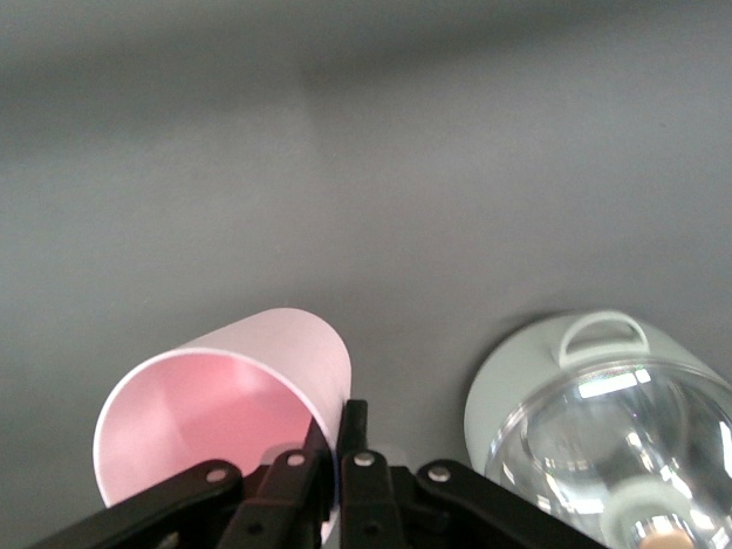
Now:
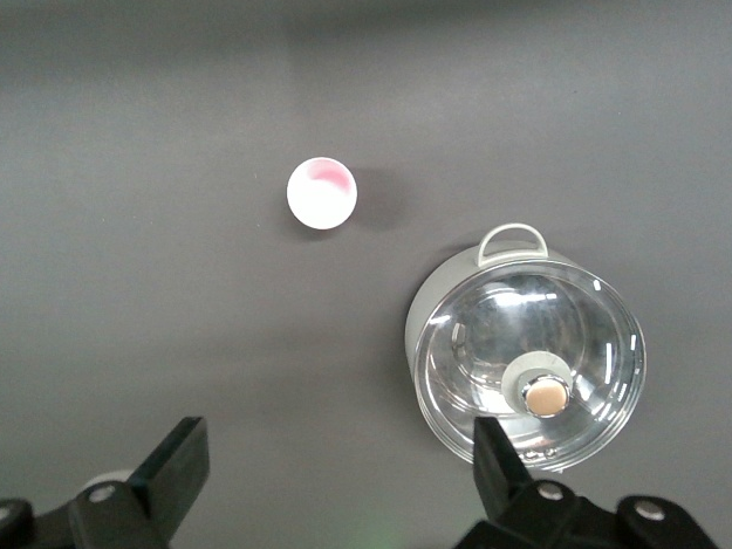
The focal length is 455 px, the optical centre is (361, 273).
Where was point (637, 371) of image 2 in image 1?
out of view
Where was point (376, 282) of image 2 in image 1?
[425, 361]
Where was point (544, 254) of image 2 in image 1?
[643, 349]
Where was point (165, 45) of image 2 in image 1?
[164, 105]
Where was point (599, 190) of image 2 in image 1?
[696, 241]
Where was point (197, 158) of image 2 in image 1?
[209, 231]
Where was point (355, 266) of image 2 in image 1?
[399, 344]
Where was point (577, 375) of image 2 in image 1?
[681, 471]
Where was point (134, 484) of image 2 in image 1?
on the gripper
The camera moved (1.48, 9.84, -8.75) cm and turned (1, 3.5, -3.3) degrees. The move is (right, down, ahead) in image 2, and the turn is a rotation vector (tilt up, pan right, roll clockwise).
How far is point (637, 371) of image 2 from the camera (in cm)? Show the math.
Match in image 1: out of view, so can't triangulate
Depth by eye ≈ 48.7 cm
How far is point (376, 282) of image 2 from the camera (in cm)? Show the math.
Match in image 1: (425, 361)
Lens distortion: small
Without the rotation = (425, 361) rotated by (-1, -3.5, 3.3) degrees = (392, 371)
Disparity in y = 371 - 282 = 89 px
Pixels from centre = 371 - 273 = 98 px
Depth = (focal length * move down - pixels from centre * move ahead) / disparity = (455 * 9.84 - 98 * (-8.75)) / 89 = (4477.2 - (-857.5)) / 89 = 5334.7 / 89 = 59.9 cm
